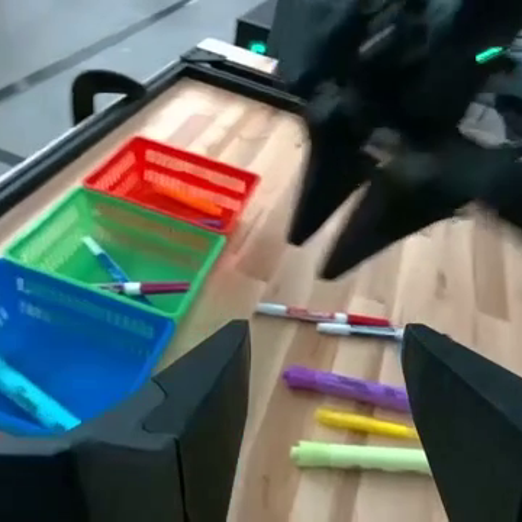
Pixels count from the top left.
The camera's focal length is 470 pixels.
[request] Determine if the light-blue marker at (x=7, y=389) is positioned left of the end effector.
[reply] Yes
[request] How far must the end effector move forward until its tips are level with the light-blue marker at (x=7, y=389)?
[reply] Still 19 cm.
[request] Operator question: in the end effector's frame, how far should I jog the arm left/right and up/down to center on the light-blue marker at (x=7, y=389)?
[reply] Shift 22 cm to the left and 14 cm down.
